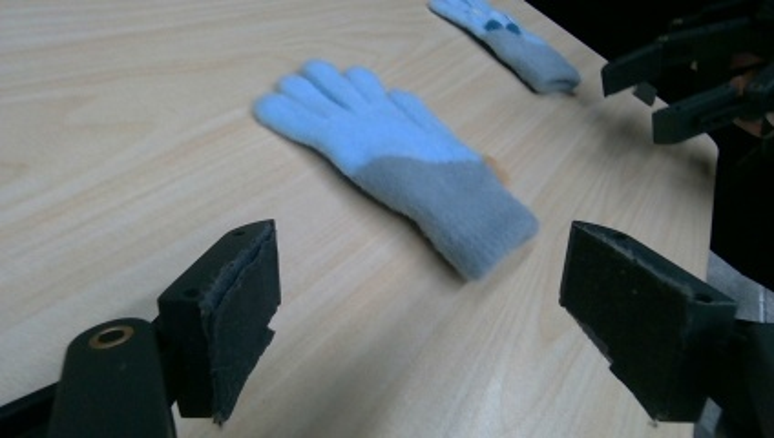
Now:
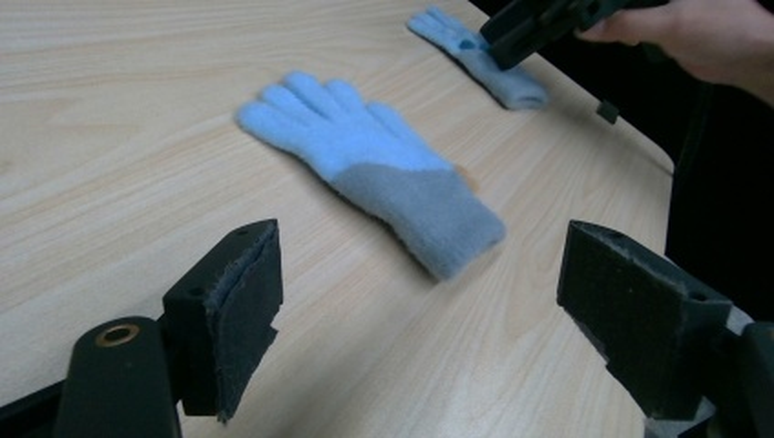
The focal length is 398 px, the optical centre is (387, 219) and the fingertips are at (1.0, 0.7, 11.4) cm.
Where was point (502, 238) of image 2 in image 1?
[535, 233]
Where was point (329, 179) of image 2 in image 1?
[350, 174]
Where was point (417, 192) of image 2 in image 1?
[443, 186]
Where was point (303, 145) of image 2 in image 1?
[323, 138]
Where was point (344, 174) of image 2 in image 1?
[366, 168]
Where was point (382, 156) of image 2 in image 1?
[406, 147]
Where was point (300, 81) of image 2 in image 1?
[318, 69]
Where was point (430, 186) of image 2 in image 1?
[457, 179]
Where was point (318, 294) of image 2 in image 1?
[341, 296]
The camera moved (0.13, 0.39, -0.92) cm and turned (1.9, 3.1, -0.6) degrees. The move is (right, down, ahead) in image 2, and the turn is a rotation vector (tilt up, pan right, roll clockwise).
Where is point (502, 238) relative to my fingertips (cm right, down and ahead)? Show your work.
Same point in image 1: (535, 233)
Lens distortion: small
Corrected for the turn = (535, 233) rotated by (-1.9, -3.1, 0.6) degrees = (511, 247)
Shift in x = 511 − 502 = 9 px, too small to triangulate
Depth ≈ 18.9 cm
Right of the camera = (x − centre x) × depth ÷ focal length = (502 − 387) × 18.9 ÷ 398 = 5.5 cm
Down from the camera = (y − centre y) × depth ÷ focal length = (238 − 219) × 18.9 ÷ 398 = 0.9 cm
From the fingertips = (right, down, depth) − fingertips = (5.5, 0.9, 18.9) − (1.0, 0.7, 11.4) = (4.5, 0.2, 7.5) cm
If I closed now, would that point be between the fingertips? no
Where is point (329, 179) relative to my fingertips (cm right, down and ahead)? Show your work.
Same point in image 1: (350, 174)
Lens distortion: small
Corrected for the turn = (350, 174) rotated by (-1.9, -3.1, 0.6) degrees = (329, 187)
Shift in y = 187 − 179 = 8 px, too small to triangulate
Depth ≈ 17.2 cm
Right of the camera = (x − centre x) × depth ÷ focal length = (329 − 387) × 17.2 ÷ 398 = -2.5 cm
Down from the camera = (y − centre y) × depth ÷ focal length = (179 − 219) × 17.2 ÷ 398 = -1.7 cm
From the fingertips = (right, down, depth) − fingertips = (-2.5, -1.7, 17.2) − (1.0, 0.7, 11.4) = (-3.5, -2.4, 5.8) cm
If I closed now, would that point be between the fingertips? no
